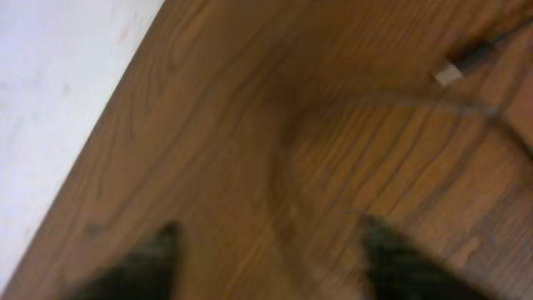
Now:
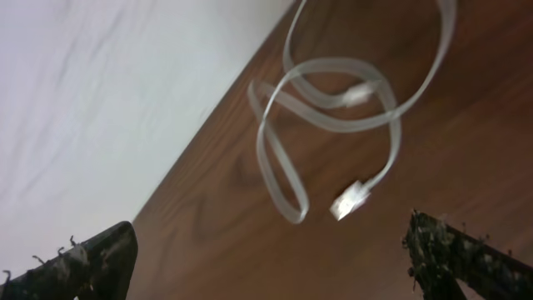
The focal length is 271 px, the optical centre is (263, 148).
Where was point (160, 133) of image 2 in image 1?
out of view
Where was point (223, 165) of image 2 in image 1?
[52, 274]
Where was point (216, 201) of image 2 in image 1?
out of view
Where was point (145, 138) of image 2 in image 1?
out of view
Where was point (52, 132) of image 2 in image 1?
out of view
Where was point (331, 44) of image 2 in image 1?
[118, 166]
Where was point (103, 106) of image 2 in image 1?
out of view
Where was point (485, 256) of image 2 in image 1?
on the gripper
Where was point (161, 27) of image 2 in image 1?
out of view
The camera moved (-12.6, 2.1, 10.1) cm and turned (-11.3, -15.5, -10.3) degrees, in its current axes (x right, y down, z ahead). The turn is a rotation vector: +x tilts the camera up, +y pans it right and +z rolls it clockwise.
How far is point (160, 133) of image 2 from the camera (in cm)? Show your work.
In image 1: out of view, so can't triangulate
Depth by eye ≈ 29.5 cm
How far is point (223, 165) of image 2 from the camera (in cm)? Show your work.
In image 1: (52, 274)
Lens distortion: small
Corrected for the turn = (52, 274) rotated by (11.3, 15.5, 10.3) degrees = (148, 175)
Disparity in x = 148 - 223 = -75 px
Pixels from centre = 148 - 263 = -115 px
Depth = (focal length × move right - pixels from centre × move ahead) / disparity = (271 × (-12.6) - (-115) × 10.1) / (-75) = (-3414.6 - (-1161.5)) / (-75) = -2253.1 / (-75) = 30.0 cm
